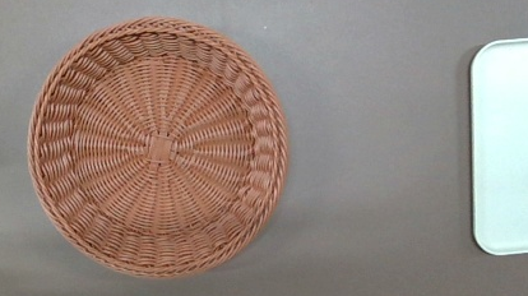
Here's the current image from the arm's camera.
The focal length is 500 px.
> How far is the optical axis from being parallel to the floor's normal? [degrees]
7
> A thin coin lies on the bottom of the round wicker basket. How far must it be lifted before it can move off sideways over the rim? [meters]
0.044
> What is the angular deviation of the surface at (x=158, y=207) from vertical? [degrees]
87
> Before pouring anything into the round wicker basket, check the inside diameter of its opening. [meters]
0.278
